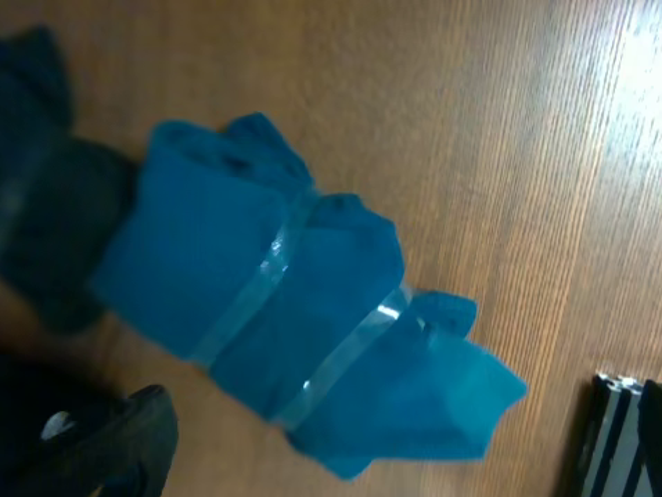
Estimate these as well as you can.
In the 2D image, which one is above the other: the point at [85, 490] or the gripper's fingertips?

The gripper's fingertips

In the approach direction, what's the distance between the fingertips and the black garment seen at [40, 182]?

~19.0 cm

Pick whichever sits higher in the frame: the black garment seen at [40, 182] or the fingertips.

The black garment seen at [40, 182]

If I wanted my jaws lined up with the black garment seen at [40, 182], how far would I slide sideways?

Left by 21.4 cm

